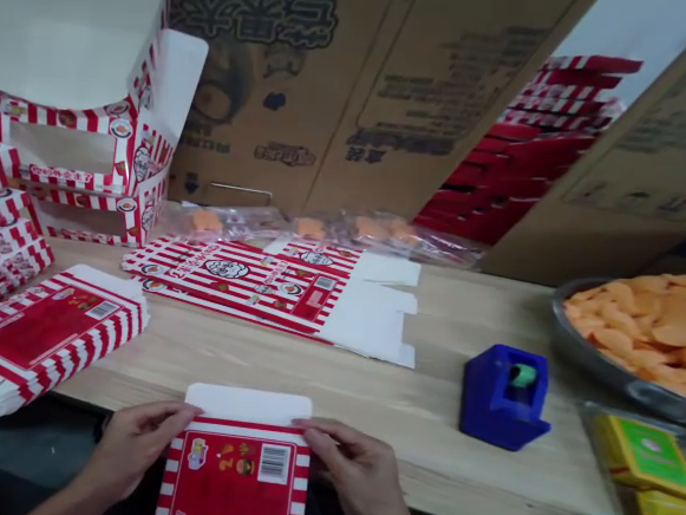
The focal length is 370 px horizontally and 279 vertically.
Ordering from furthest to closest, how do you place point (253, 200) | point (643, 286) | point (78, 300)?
point (253, 200) → point (643, 286) → point (78, 300)

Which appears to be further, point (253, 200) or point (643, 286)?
point (253, 200)

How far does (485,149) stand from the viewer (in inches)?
36.11

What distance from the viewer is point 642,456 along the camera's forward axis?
1.666 ft

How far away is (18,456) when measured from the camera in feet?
2.224

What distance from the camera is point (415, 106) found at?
0.722 m

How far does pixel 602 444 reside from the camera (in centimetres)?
53.1

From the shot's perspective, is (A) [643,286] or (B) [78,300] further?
(A) [643,286]

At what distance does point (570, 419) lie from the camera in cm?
57.0

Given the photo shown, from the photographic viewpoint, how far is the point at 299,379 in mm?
467

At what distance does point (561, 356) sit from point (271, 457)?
52.9 cm

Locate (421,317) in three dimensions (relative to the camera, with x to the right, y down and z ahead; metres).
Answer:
(0.119, 0.132, 0.677)

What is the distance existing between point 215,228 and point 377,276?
1.049 ft

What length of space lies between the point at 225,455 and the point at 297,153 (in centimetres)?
68.6

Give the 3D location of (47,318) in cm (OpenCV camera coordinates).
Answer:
(-34.9, 9.0, 36.2)

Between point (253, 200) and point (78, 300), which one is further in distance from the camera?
point (253, 200)

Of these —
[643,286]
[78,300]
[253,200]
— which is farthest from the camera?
[253,200]

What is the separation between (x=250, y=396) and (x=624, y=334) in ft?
1.781

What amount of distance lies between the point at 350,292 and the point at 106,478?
0.515m

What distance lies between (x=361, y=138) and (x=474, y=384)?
0.549 m

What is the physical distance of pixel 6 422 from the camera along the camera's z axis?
0.720 meters

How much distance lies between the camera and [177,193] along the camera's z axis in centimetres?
82.5

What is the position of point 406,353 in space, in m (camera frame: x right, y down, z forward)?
(0.088, 0.183, 0.583)
